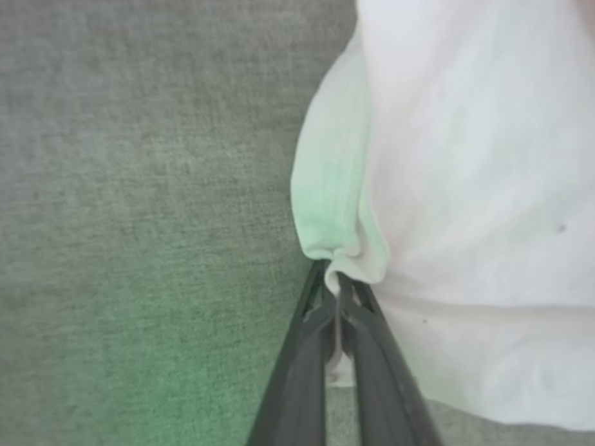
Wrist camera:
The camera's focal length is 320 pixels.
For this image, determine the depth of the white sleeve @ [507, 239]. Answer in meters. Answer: roughly 0.10m
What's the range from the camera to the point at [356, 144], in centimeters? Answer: roughly 9cm
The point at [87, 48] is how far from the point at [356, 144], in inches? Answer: roughly 3in
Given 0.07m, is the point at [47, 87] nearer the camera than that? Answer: no
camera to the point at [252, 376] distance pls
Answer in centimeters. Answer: roughly 10cm
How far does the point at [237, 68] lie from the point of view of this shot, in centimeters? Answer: roughly 9cm
